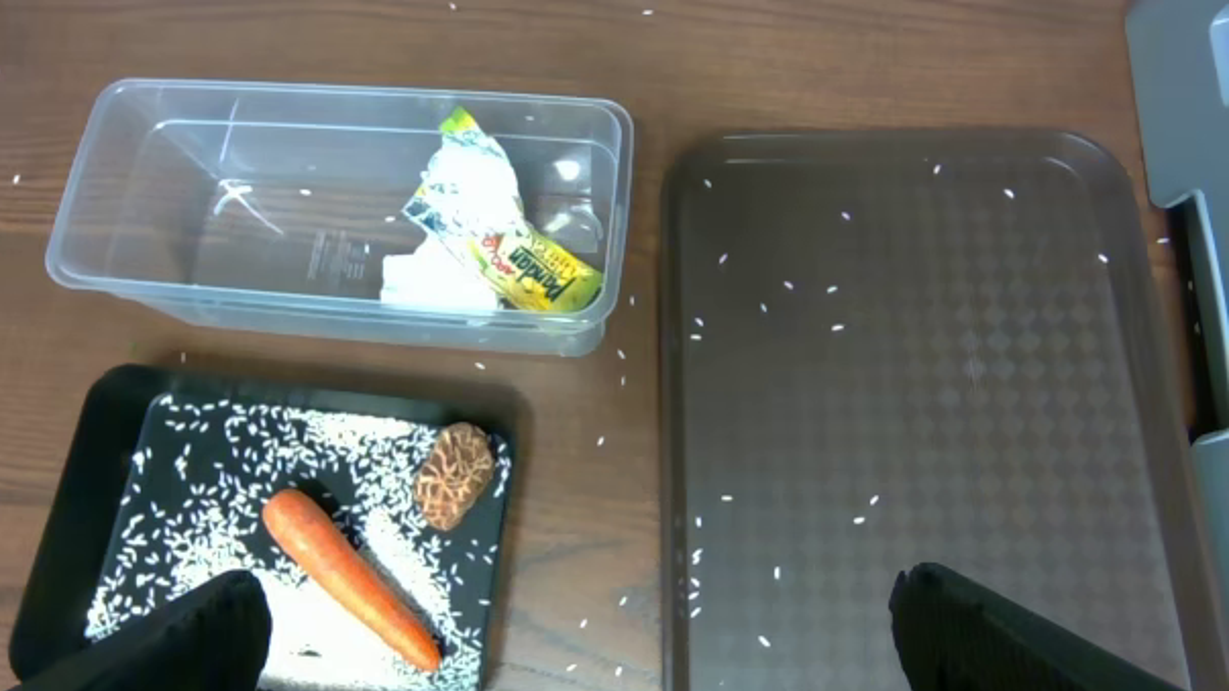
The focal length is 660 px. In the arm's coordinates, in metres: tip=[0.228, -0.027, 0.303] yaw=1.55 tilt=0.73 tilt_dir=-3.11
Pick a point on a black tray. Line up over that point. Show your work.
Black tray: pixel (94, 480)
Going straight down, the gripper lands at: (602, 564)
Gap right in the picture ≈ -0.315 m
Gap up in the picture ≈ 0.044 m
Picture right, in the arm's axes = (cos(yaw), sin(yaw)) = (cos(1.55), sin(1.55)) = (0.021, 1.000)
Picture up, in the arm's axes = (-sin(yaw), cos(yaw)) = (-1.000, 0.021)
Move = gap right · picture right + gap up · picture up = -0.315 · (0.021, 1.000) + 0.044 · (-1.000, 0.021) = (-0.051, -0.314) m
New position = tip + move = (0.228, -0.027) + (-0.051, -0.314) = (0.177, -0.341) m
Length of the move = √((-0.051)² + (-0.314)²) = 0.318 m
Lined up to begin with (within 0.02 m)? 0.318 ≥ 0.02, so no
